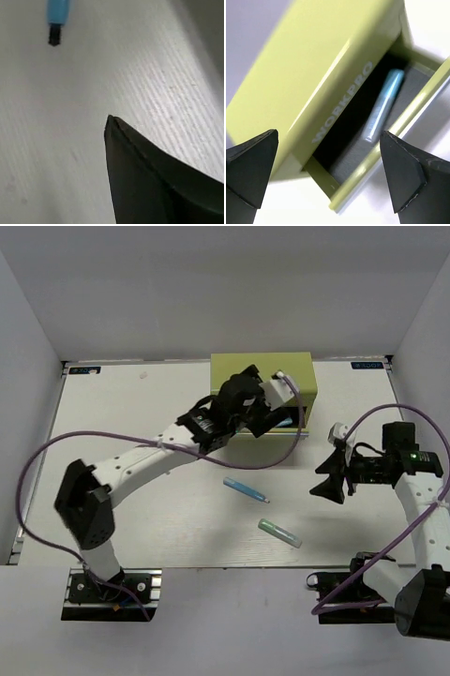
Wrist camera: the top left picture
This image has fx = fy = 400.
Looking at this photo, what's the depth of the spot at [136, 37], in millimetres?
326mm
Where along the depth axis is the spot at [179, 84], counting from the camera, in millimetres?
322mm
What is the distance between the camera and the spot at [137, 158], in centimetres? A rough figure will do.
11cm
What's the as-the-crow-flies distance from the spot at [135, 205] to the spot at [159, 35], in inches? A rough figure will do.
9in
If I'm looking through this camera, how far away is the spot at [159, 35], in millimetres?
327mm
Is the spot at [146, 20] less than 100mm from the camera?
no
